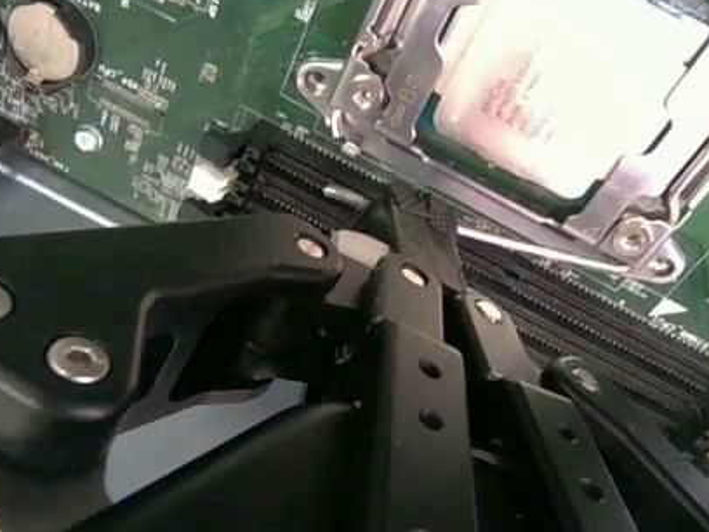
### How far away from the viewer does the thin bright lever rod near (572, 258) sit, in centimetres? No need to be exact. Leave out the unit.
17

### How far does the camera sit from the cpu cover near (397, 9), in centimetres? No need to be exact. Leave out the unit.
14

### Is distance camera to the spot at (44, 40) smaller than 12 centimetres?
no

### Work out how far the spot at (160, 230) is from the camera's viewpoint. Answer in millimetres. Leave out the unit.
96

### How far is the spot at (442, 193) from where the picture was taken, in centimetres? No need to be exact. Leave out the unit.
17

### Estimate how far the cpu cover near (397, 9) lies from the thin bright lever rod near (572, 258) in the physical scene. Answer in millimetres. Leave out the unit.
72

